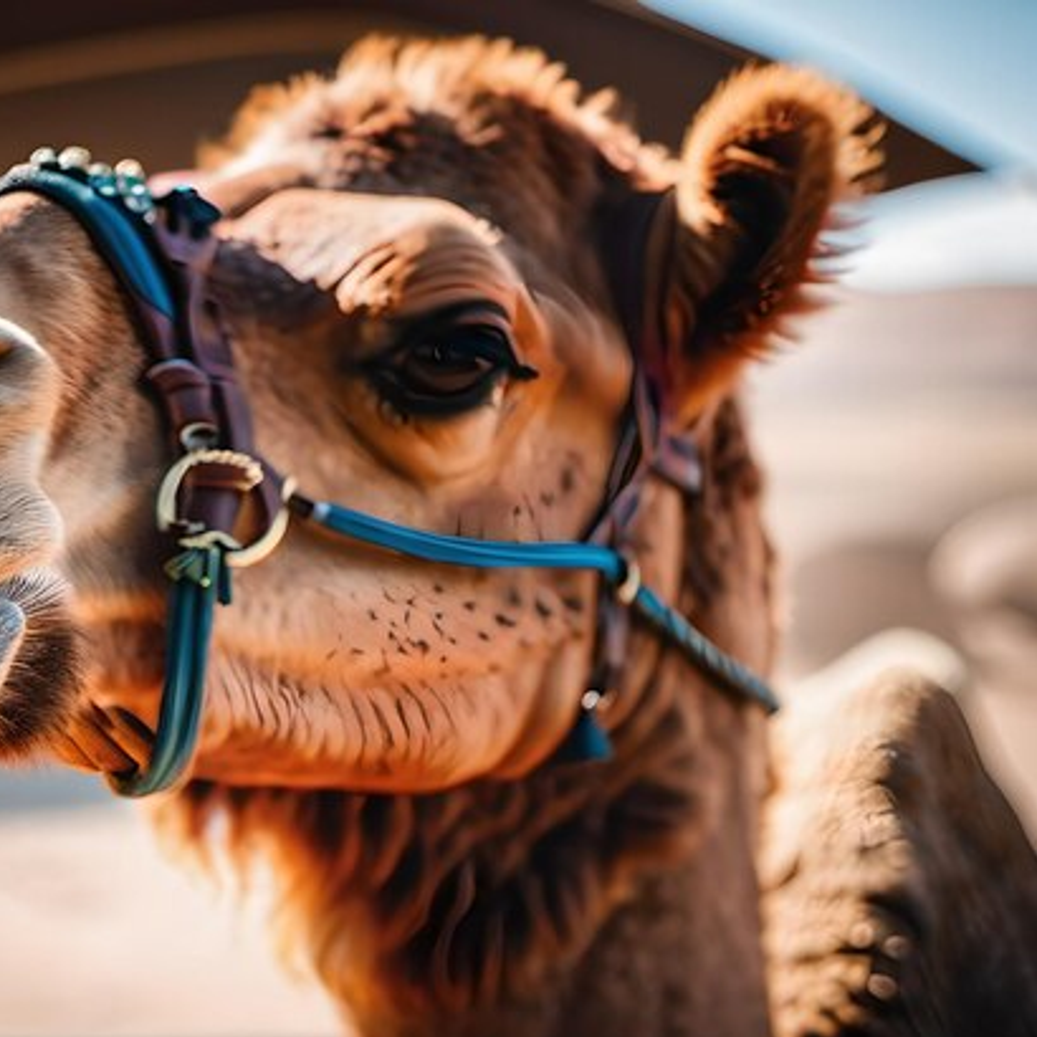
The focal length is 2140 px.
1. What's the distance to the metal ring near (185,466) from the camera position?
82.0cm.
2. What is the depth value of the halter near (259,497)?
84.7cm.
